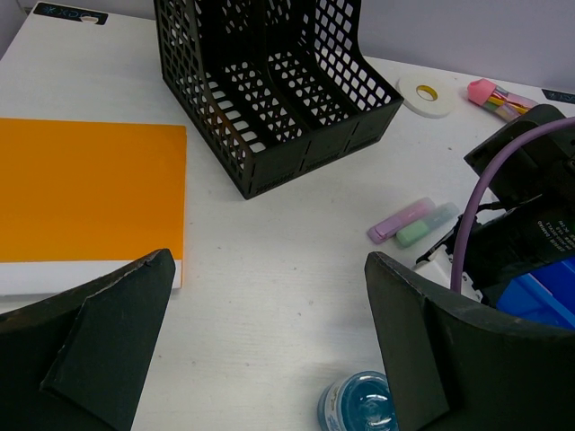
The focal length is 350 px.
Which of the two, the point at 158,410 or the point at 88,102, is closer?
the point at 158,410

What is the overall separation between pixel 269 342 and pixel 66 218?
0.269 m

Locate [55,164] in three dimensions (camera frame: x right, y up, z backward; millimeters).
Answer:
(-278, 67, -432)

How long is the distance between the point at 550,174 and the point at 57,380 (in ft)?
1.030

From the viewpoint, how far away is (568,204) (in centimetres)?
25.3

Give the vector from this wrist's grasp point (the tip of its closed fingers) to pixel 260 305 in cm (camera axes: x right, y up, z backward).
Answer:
(-1.7, -8.1, -24.9)

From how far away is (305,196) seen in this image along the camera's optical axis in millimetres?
486

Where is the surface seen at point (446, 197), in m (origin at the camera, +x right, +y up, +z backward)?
(0.252, 0.032, -0.532)

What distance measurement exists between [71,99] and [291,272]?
15.52 inches

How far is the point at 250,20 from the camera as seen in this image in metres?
0.550

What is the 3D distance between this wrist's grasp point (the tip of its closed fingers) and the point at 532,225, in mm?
241

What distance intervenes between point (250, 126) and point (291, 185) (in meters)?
0.117

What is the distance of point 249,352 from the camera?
0.371 m

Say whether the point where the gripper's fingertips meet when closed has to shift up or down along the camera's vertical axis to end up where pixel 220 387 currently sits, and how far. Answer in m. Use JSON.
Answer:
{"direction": "down", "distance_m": 0.151}

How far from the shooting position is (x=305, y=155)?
0.458 m

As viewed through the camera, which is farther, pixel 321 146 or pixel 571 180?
pixel 321 146

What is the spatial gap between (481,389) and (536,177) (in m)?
0.264

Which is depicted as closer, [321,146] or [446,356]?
[446,356]

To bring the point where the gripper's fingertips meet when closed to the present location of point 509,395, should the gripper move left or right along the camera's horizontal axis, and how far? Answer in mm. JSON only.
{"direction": "right", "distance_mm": 43}

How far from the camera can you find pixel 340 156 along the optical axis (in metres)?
0.528

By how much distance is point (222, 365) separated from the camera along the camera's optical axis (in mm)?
359

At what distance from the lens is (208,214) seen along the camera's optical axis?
44.5 cm

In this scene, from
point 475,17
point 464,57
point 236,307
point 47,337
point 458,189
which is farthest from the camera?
point 464,57

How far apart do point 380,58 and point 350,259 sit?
454 mm

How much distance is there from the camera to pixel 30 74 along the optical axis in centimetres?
50.4

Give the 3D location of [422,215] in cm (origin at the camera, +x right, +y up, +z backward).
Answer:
(20.0, 0.6, -49.4)

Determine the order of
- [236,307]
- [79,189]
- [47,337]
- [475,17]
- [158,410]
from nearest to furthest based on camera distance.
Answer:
1. [47,337]
2. [158,410]
3. [236,307]
4. [79,189]
5. [475,17]
